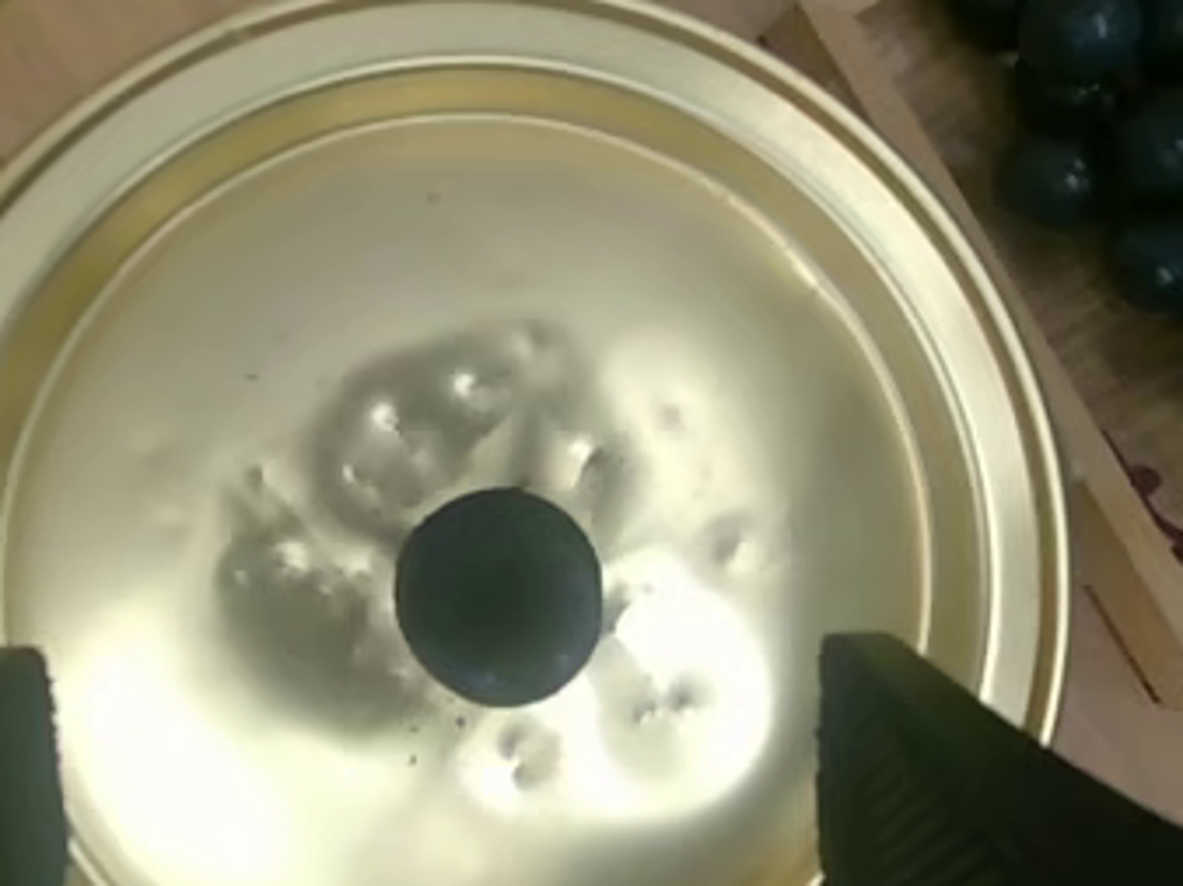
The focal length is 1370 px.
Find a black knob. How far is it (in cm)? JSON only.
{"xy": [498, 593], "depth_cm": 16.3}
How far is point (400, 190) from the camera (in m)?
0.194
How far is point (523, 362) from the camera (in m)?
0.191
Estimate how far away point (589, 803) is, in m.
0.189
